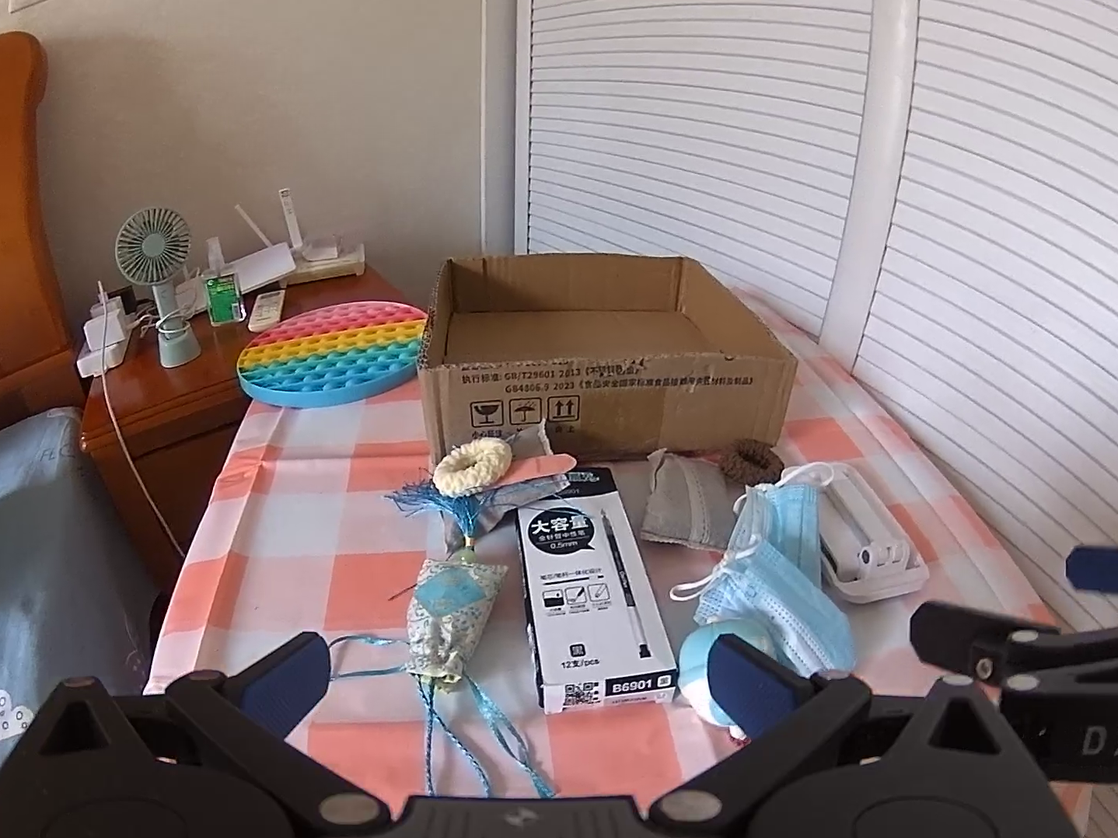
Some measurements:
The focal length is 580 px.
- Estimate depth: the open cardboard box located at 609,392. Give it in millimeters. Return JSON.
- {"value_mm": 363}
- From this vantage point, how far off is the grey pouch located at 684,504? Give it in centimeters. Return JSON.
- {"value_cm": 34}
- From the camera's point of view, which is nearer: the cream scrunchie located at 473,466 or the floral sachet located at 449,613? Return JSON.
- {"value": "floral sachet"}
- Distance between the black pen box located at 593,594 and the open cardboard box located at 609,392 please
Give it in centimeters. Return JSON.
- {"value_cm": 14}
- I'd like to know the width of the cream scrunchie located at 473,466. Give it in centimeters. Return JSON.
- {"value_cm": 5}
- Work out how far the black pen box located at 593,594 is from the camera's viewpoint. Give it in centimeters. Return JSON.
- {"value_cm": 29}
